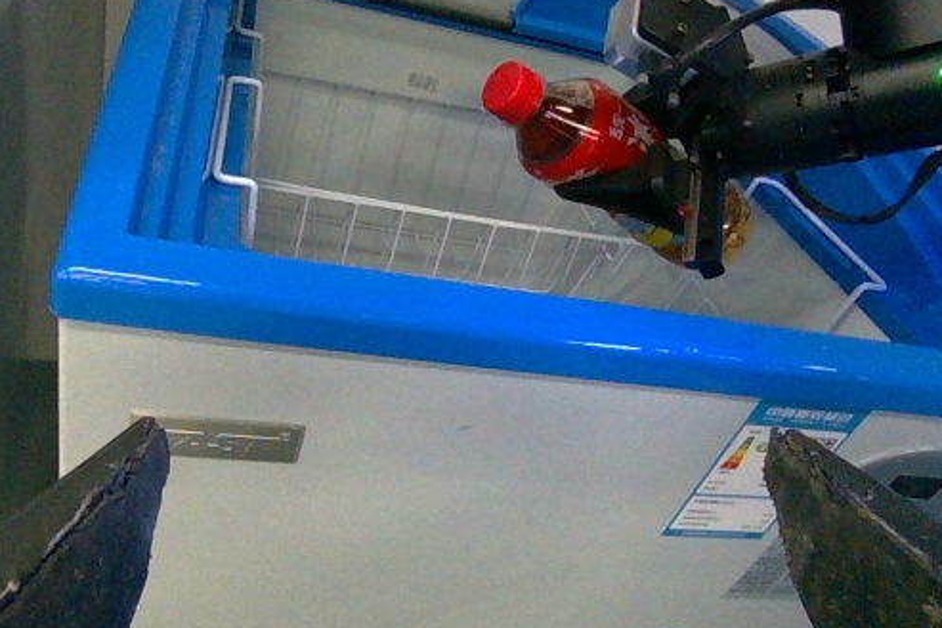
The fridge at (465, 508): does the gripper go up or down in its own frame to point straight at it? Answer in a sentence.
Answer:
In the gripper's frame, pointing straight at the fridge at (465, 508) requires the gripper to move down.
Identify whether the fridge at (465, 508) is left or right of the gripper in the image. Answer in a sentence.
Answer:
To line up with the fridge at (465, 508), the gripper must shift right.
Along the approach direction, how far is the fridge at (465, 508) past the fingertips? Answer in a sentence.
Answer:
The fingertips would draw level with the fridge at (465, 508) after a forward move of 18.9 centimetres.
